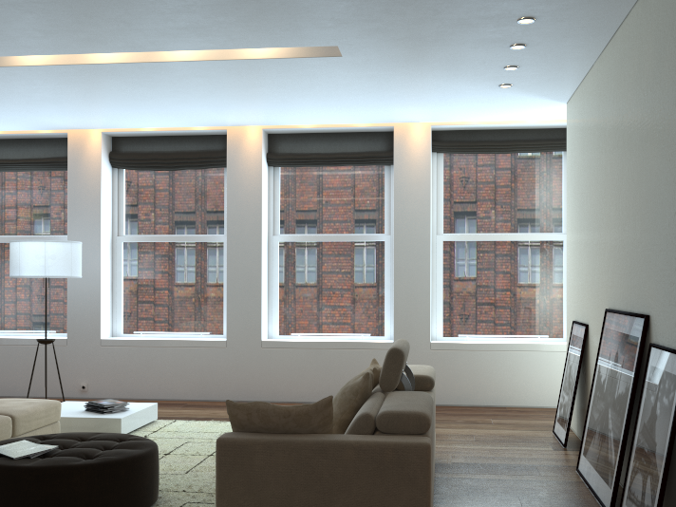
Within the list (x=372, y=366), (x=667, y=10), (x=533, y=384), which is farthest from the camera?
(x=533, y=384)

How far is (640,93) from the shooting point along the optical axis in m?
4.96

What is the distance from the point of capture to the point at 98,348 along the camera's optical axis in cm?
943

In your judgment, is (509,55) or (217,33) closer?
(217,33)

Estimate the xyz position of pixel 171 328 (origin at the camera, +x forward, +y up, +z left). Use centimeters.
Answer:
(968, -86, 192)

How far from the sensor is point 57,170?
9.91 meters

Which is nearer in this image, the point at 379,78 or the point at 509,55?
the point at 509,55

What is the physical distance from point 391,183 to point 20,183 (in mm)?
4398

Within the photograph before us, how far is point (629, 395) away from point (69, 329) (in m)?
6.65

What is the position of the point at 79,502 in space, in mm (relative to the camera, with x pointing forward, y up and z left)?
(4379, -1306, 1355)

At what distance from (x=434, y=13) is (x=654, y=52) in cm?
138

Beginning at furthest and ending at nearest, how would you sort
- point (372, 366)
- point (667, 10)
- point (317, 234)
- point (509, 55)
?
point (317, 234)
point (509, 55)
point (372, 366)
point (667, 10)

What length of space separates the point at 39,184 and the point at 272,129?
294 centimetres

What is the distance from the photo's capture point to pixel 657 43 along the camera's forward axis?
4.58 m

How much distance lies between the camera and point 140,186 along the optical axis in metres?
9.82

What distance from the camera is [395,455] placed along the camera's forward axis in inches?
150

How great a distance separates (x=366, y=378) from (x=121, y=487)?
1.45 meters

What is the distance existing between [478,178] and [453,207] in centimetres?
42

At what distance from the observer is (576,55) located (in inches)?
247

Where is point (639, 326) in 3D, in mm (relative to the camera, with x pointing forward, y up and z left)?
(4814, -417, -1731)

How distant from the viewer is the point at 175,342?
30.6 feet

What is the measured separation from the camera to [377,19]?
5.43 m

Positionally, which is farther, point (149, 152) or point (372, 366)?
point (149, 152)
